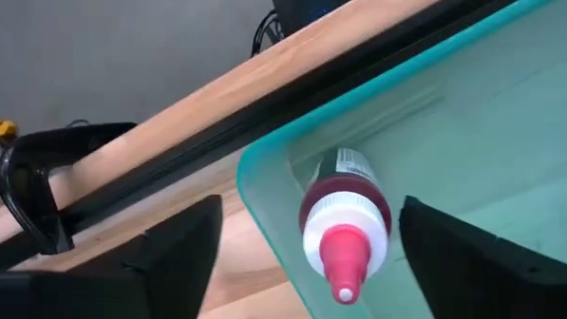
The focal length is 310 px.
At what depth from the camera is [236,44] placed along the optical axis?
0.98m

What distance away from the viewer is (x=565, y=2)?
5.96 inches

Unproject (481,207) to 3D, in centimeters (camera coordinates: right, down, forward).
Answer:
(11.5, 2.8, 17.6)

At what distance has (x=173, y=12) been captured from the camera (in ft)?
3.29

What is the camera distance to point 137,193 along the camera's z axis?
0.693 feet

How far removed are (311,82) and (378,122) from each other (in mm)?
46

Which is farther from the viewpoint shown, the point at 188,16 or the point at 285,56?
the point at 188,16

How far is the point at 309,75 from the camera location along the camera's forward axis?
175 mm

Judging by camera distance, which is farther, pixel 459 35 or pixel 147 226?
pixel 147 226

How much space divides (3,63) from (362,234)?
1.56 m

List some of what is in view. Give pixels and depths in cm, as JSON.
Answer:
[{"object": "red food coloring bottle", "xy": [343, 221], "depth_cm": 9.1}]

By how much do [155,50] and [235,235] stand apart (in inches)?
39.91

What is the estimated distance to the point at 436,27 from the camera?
0.516 feet

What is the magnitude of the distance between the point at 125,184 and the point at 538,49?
0.25 metres

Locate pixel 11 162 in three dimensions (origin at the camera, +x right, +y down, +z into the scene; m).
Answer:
(-0.171, 0.002, 0.194)

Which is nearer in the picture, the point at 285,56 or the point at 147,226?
the point at 285,56

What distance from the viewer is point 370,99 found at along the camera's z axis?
6.89 inches

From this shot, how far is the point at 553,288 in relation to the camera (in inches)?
2.05
